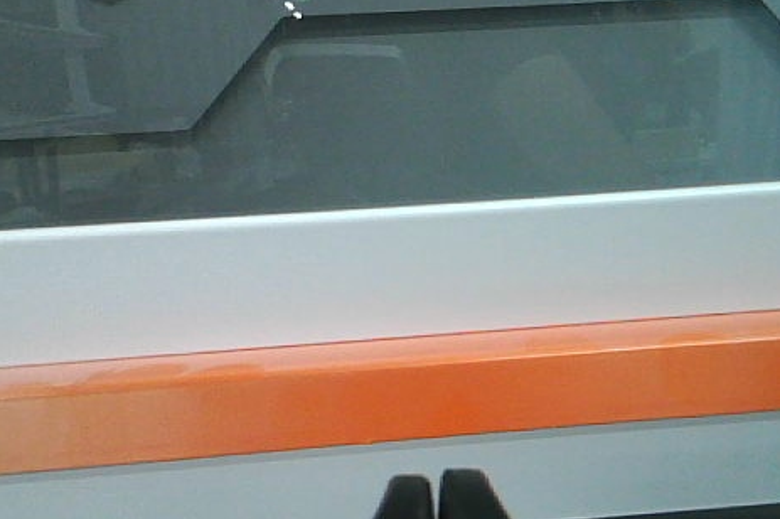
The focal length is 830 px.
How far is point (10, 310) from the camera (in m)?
0.228
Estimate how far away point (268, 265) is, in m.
0.231
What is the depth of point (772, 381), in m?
0.230
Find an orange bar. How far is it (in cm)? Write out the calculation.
Pixel: (256, 400)
Edge pixels: (449, 336), (456, 434)
Span in pixels = √((456 − 449)² + (434 − 336)²) = 98 px
Actual span ≈ 2.8 cm
Depth = focal length × actual span ÷ span in pixels = 830 × 2.8 ÷ 98 = 23.7 cm
